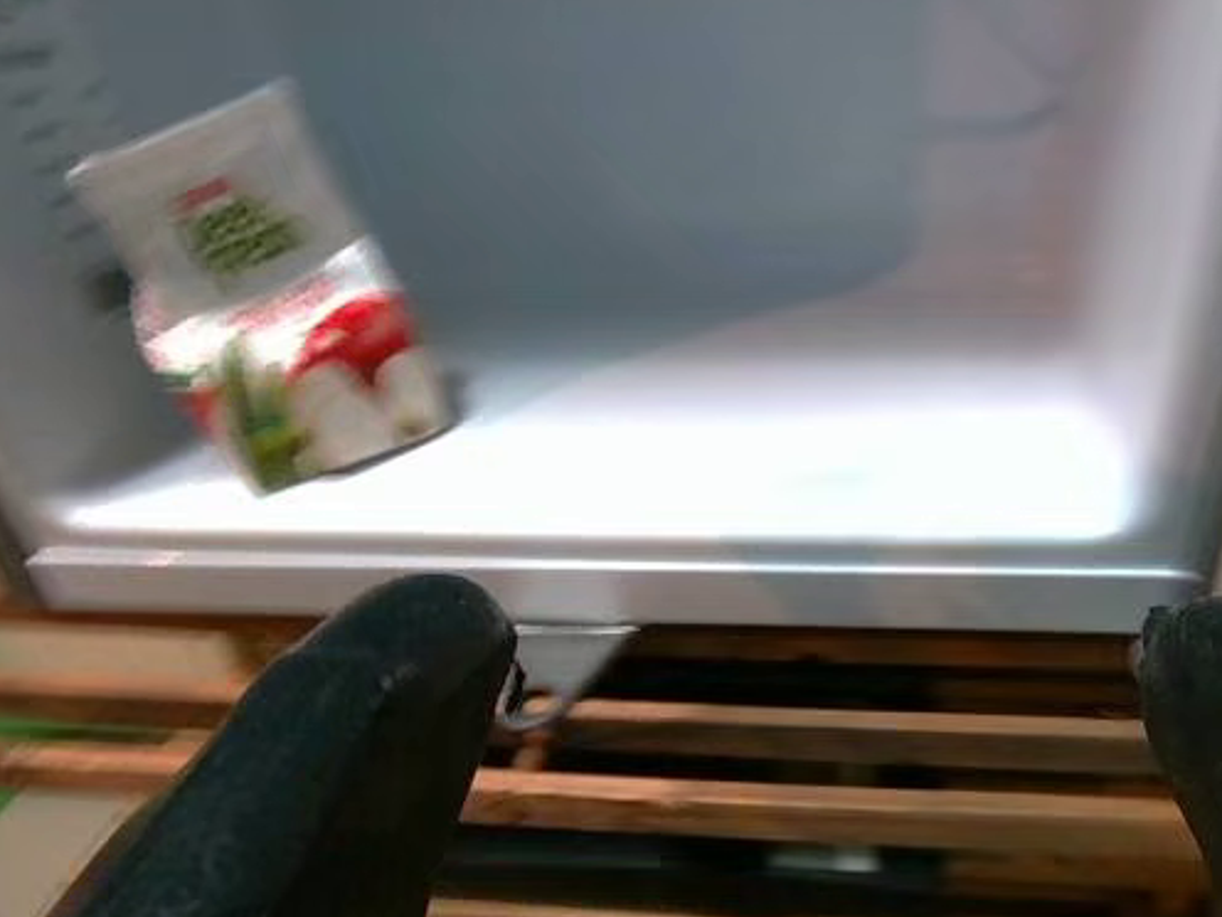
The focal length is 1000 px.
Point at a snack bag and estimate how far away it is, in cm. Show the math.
Location: (272, 316)
Edges: (185, 123), (336, 469)
Size in the image = √((336 − 185)² + (469 − 123)²) = 378 px
Real size ≈ 11.4 cm
Distance = focal length × real size ÷ size in the image = 1000 × 11.4 ÷ 378 = 30.2 cm
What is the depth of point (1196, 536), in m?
0.27
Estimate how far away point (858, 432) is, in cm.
33.4
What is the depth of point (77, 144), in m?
0.33
